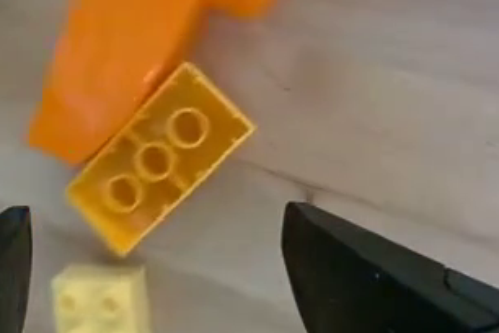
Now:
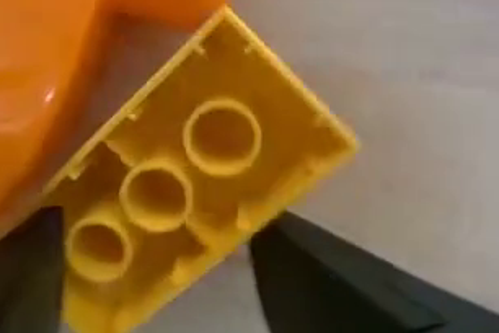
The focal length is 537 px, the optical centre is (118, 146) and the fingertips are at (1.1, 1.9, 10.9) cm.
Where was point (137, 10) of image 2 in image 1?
[221, 8]
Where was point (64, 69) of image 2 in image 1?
[167, 49]
